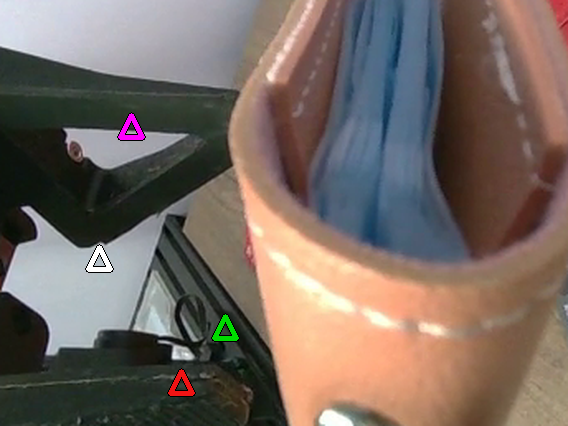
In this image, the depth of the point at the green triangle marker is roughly fifty-seven centimetres.
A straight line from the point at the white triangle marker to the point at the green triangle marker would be twenty-six centimetres long.
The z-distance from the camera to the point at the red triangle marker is eleven centimetres.
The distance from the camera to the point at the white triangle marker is seventy-seven centimetres.
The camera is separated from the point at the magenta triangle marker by sixteen centimetres.
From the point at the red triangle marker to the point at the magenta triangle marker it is seven centimetres.
